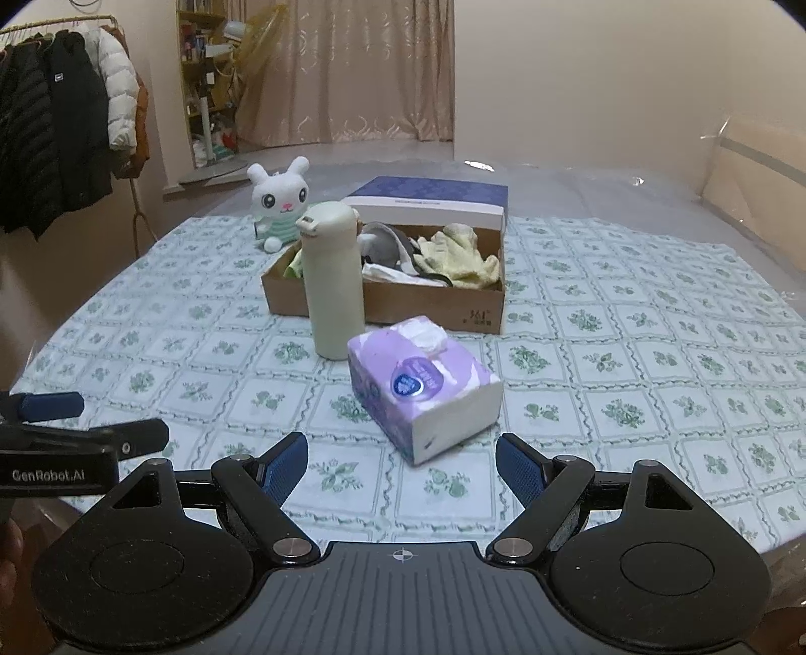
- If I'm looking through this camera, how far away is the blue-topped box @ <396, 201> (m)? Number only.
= 0.763
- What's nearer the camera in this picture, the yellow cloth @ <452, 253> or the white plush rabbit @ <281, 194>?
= yellow cloth
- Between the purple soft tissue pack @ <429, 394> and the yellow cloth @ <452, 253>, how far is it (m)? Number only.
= 0.304
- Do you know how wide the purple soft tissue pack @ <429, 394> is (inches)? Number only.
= 4.4
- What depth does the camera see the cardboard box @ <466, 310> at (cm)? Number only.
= 47.3
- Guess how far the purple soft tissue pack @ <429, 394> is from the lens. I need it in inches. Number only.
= 12.1
